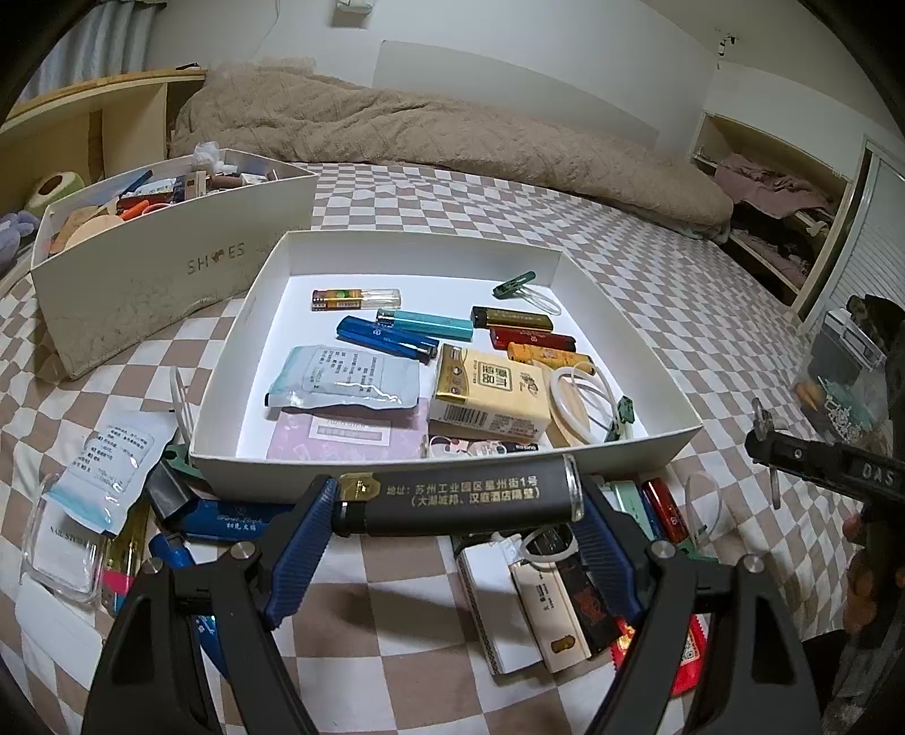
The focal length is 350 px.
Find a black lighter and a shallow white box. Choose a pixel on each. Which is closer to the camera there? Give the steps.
Black lighter: pixel (460, 496), depth ≈ 10.1 cm
Shallow white box: pixel (441, 274), depth ≈ 36.8 cm
Comparison: 10.1 < 36.8
Closer: black lighter
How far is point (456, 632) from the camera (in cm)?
13.4
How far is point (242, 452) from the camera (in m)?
0.180
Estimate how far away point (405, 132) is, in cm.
72.7
